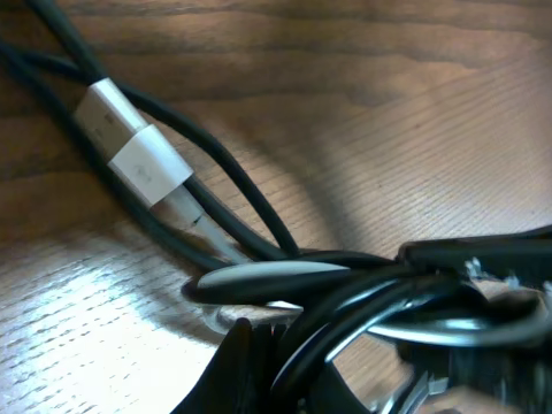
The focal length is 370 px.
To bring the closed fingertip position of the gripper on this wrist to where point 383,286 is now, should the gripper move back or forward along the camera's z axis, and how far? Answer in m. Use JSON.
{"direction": "back", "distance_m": 0.018}

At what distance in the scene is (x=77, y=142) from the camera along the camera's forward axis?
0.100m

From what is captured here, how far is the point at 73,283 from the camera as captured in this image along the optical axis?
0.106 meters

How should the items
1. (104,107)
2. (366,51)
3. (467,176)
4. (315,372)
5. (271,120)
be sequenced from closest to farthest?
(315,372), (104,107), (271,120), (366,51), (467,176)

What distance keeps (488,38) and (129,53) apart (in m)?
0.206

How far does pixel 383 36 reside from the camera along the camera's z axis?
0.164m

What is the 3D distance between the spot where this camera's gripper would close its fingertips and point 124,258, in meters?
0.051

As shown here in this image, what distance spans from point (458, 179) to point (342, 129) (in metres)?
0.107

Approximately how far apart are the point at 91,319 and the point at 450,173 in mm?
198

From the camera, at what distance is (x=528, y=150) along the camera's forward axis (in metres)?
0.281

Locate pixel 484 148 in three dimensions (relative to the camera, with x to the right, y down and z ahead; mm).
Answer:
(133, -37, 238)

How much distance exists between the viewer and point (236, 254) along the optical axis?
0.412ft

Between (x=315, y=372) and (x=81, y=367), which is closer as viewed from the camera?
(x=315, y=372)

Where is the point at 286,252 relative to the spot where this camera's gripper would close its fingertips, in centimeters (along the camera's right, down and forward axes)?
(0.6, -1.8, 3.6)

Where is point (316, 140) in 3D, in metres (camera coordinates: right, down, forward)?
(0.016, -0.027, 0.151)

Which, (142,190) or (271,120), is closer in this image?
(142,190)

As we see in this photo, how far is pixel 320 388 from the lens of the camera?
61 millimetres

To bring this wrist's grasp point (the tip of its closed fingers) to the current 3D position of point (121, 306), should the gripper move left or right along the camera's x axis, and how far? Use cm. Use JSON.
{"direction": "left", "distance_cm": 4.6}

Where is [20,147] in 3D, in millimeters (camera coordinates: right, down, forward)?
(-64, -15, 92)

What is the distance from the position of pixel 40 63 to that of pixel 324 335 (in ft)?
0.305

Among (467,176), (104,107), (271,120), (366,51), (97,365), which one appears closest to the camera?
(104,107)

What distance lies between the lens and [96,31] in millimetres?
98

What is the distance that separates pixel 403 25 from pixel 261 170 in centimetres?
9.9

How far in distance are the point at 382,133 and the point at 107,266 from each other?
0.130 m

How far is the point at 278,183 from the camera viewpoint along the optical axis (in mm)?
144

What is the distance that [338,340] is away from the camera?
0.230 feet
